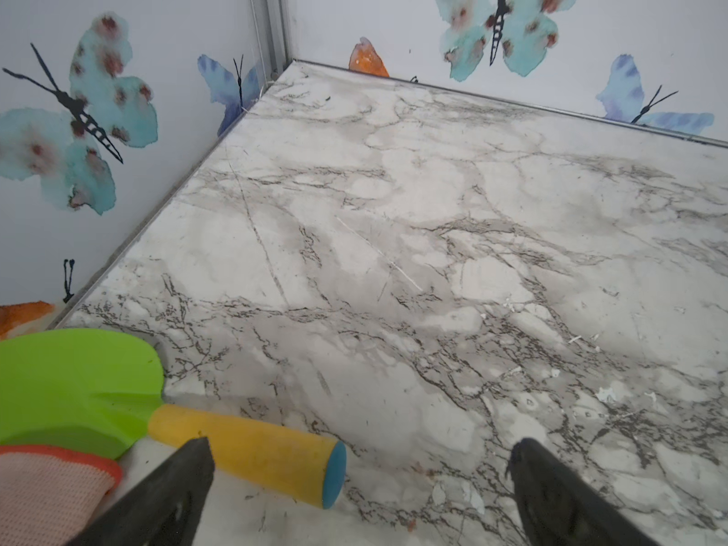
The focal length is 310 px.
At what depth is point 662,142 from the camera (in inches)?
13.39

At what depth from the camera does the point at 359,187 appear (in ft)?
0.918

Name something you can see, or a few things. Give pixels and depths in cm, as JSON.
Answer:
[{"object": "pink glove", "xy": [32, 491], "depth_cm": 13.5}, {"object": "toy shovel", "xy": [65, 387], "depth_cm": 16.7}]

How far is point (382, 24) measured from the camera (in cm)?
38.8

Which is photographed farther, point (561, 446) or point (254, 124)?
point (254, 124)

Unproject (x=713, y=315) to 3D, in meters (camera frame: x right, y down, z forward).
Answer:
(0.248, 0.028, 0.225)

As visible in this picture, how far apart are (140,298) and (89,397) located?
6.5cm

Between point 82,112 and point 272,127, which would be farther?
point 272,127

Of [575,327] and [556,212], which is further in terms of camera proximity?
[556,212]

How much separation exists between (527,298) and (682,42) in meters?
0.343

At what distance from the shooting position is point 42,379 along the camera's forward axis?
0.166 meters

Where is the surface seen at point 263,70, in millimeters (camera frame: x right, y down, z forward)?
(-139, -261, 424)

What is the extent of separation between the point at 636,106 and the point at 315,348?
0.466 metres

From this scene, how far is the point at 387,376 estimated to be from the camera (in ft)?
0.622

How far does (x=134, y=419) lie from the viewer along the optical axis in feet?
0.524

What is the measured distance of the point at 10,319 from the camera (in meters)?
0.219

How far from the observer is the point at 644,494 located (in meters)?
0.164

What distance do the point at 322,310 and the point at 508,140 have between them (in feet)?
0.871
